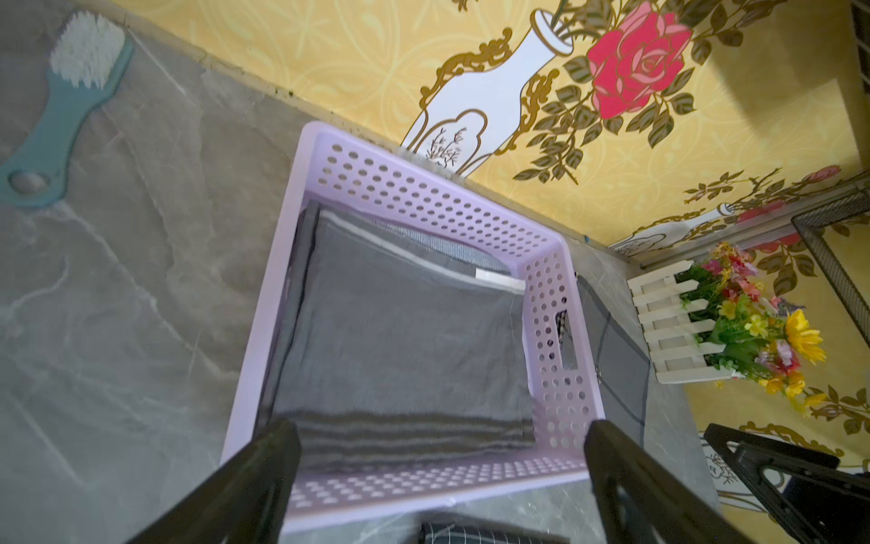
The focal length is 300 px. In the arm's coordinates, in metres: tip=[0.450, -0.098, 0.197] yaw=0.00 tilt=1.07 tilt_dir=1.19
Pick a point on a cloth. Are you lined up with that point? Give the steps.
Cloth: pixel (397, 380)
Where the gripper would land if it went straight down: (304, 435)
Gap right in the image ~ 0.070 m
Gap up in the image ~ 0.040 m
Image right, in the arm's axes = (cos(yaw), sin(yaw)) = (cos(0.00), sin(0.00)) = (1.000, 0.000)
Image up, in the arm's axes = (-sin(yaw), cos(yaw)) = (0.000, 1.000)
Move = gap right * image right + gap up * image up = 0.070 * (1.000, 0.000) + 0.040 * (0.000, 1.000) = (0.070, 0.040) m
Target = tip + move = (0.450, -0.098) + (0.070, 0.040) = (0.520, -0.058) m
Length of the move = sqrt(0.070**2 + 0.040**2) = 0.081 m
Lined up (within 0.02 m)? 0.081 >= 0.02, so no
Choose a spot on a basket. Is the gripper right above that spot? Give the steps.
Basket: pixel (345, 172)
Where the gripper would land if it went straight down: (304, 435)
Gap right in the image ~ -0.009 m, ignoring height (the point only appears right of the landing spot because of the viewpoint)
Gap up in the image ~ 0.210 m
Image right, in the arm's axes = (cos(yaw), sin(yaw)) = (cos(0.00), sin(0.00)) = (1.000, 0.000)
Image up, in the arm's axes = (-sin(yaw), cos(yaw)) = (0.000, 1.000)
Move = gap right * image right + gap up * image up = -0.009 * (1.000, 0.000) + 0.210 * (0.000, 1.000) = (-0.009, 0.210) m
Target = tip + move = (0.450, -0.098) + (-0.009, 0.210) = (0.441, 0.112) m
Length of the move = sqrt((-0.009)**2 + 0.210**2) = 0.210 m
Lined up (within 0.02 m)? 0.210 >= 0.02, so no
